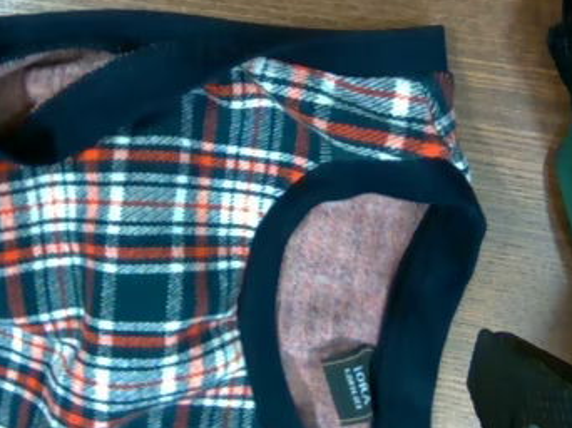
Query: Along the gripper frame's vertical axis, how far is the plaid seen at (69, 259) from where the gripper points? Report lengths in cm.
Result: Down by 7 cm
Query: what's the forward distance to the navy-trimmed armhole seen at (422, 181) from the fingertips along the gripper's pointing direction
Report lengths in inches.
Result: 5 in
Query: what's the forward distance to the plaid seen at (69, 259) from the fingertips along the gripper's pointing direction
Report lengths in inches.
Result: 5 in
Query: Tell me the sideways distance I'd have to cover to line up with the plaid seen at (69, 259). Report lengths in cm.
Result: Left by 7 cm
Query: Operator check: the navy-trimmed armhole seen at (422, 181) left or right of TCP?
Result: Right
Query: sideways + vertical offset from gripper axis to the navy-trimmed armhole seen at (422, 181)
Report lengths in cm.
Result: Right by 8 cm and down by 3 cm
